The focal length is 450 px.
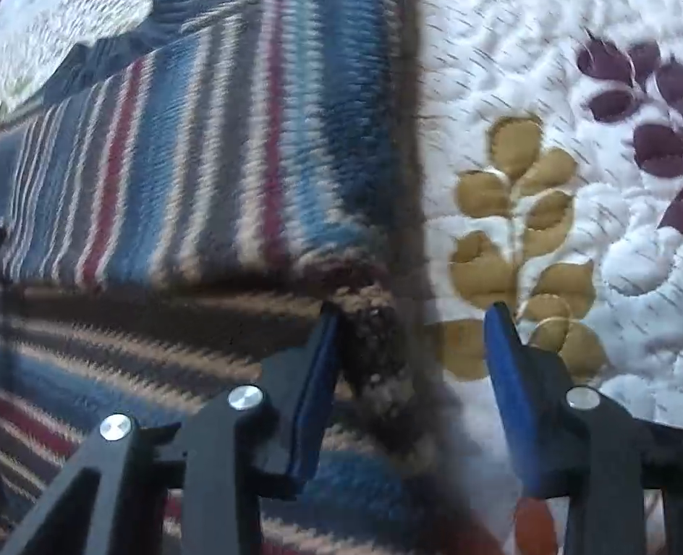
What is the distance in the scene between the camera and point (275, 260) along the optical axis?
0.152 meters

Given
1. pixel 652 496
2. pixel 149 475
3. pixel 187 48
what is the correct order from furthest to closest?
pixel 187 48, pixel 652 496, pixel 149 475

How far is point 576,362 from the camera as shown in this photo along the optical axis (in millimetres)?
118

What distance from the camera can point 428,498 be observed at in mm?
127

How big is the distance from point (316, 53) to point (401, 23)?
0.042 metres

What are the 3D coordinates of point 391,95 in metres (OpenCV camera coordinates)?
(0.018, -0.068, 0.155)

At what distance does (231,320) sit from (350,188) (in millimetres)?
68

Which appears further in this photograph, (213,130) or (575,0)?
(213,130)

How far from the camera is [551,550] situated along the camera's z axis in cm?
10.9

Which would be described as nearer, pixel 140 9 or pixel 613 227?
pixel 613 227

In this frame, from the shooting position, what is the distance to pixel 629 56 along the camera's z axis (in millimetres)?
125

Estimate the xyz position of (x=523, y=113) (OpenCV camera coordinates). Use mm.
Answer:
(65, -59, 143)

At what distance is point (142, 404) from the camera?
0.177 m

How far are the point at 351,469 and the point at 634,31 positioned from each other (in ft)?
0.624

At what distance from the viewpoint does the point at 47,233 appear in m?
0.249

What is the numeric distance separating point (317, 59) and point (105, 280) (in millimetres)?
148

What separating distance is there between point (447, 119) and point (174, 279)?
12.8cm

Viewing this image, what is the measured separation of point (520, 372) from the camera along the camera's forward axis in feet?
0.292

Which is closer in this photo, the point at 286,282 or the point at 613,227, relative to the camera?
the point at 613,227

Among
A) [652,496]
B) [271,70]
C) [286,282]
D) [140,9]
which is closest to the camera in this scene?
[652,496]

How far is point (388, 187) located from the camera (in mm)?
149

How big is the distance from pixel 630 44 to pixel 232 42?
194mm

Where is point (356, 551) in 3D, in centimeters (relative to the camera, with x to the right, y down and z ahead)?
(0.1, 8.7, 12.2)
